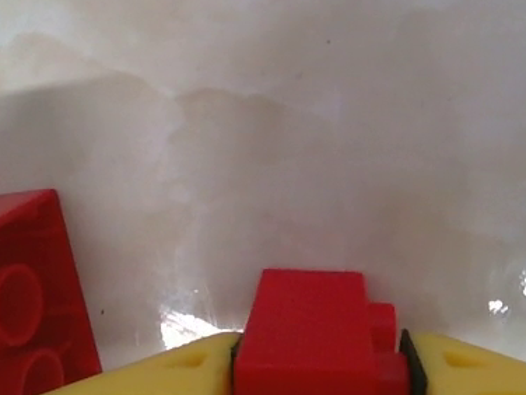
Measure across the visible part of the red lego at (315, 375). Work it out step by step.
True span ~ 2.5 cm
Endpoints: (234, 375), (406, 375)
Span in the image = 406 - 234 = 172 px
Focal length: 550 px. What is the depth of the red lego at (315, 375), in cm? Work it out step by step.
Distance from the camera = focal length * true span / span in the image = 550 * 2.5 / 172 = 8.0 cm
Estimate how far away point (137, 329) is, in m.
0.109
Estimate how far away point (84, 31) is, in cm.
9.7
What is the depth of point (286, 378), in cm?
7.5
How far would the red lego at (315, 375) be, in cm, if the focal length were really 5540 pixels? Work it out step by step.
Distance from the camera = focal length * true span / span in the image = 5540 * 2.5 / 172 = 80.5 cm
